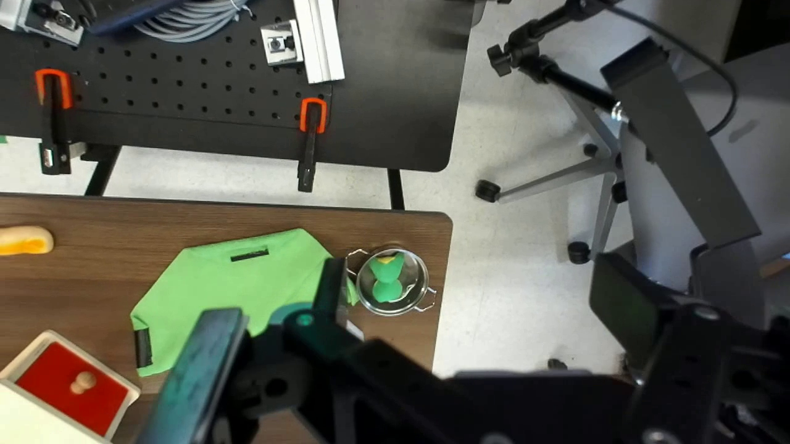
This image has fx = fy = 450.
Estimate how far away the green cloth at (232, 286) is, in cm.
58.9
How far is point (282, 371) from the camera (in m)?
0.111
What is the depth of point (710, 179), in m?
0.304
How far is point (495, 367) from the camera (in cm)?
148.1
